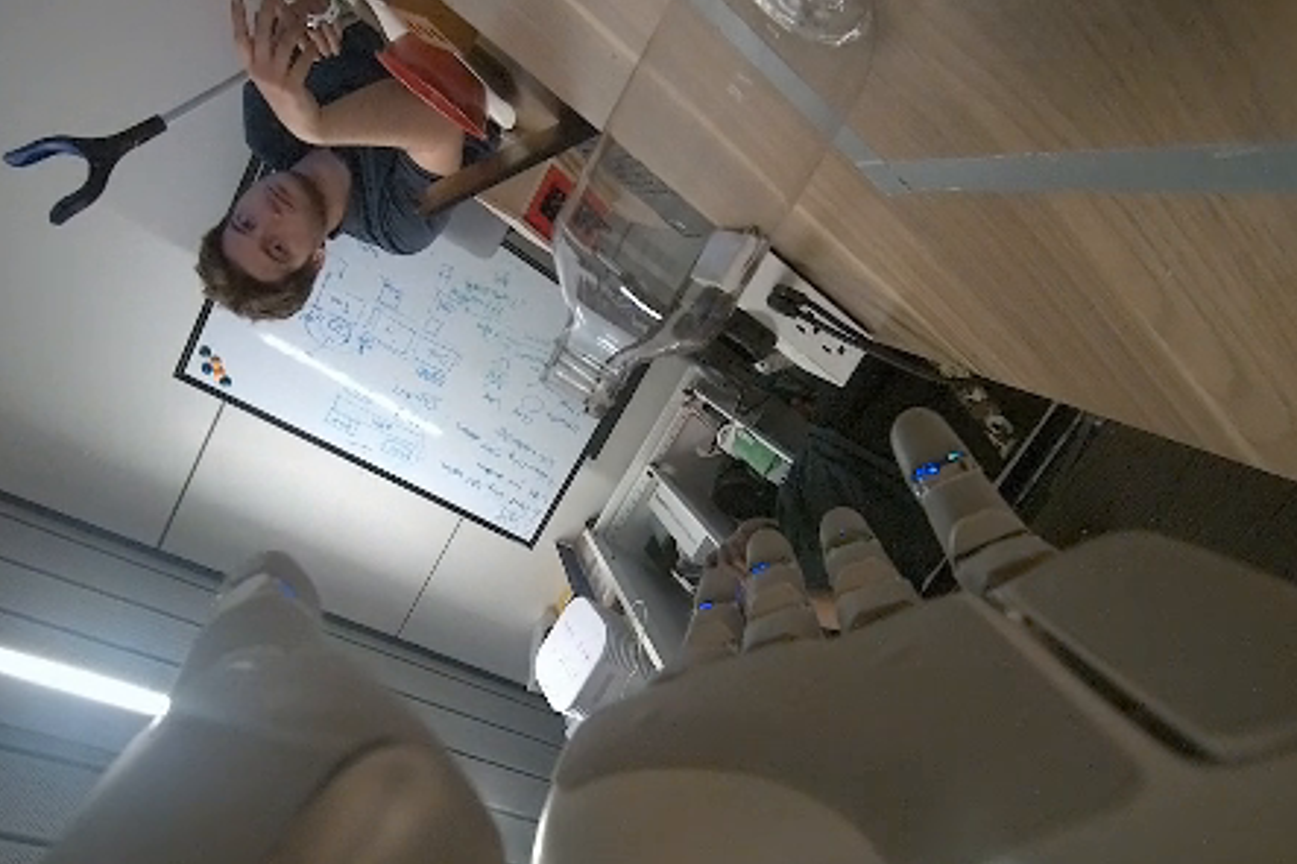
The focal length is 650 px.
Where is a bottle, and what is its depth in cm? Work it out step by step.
Location: (748, 80)
Endpoints: (609, 117), (785, 211)
Size in the image = √((785 - 609)² + (211 - 117)²) = 200 px
Physical size ≈ 5.9 cm
Depth = focal length · physical size / size in the image = 650 · 5.9 / 200 = 19.2 cm
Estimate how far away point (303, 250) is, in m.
1.277
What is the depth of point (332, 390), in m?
1.970
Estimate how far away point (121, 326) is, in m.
1.948
